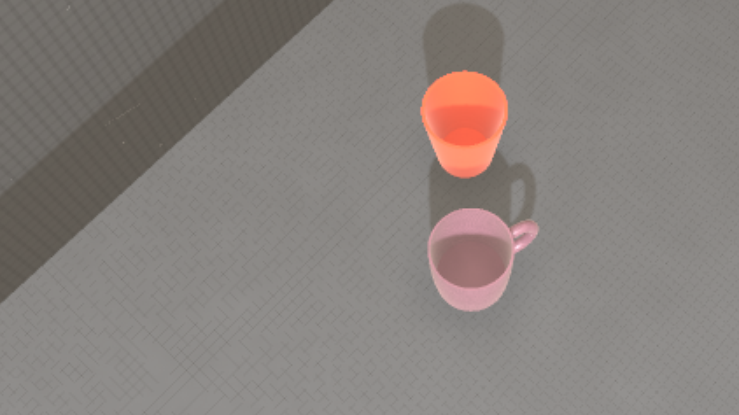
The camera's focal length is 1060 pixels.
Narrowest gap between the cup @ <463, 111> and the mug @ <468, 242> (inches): 1.9
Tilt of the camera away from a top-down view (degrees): 21
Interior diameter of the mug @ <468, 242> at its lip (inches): 2.7
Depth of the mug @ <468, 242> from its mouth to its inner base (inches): 2.9
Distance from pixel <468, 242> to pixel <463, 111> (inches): 4.8
